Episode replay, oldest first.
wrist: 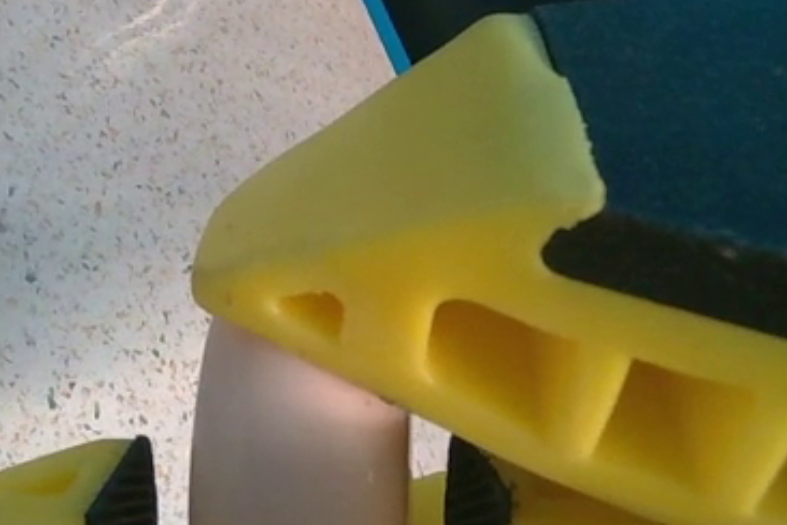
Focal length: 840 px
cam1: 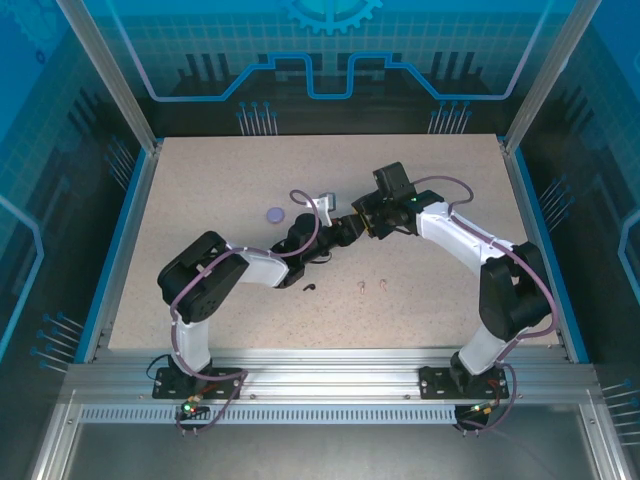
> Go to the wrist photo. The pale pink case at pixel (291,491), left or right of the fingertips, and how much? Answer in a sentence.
To be in line with the pale pink case at pixel (291,491), the fingertips should slide 1 mm to the left.
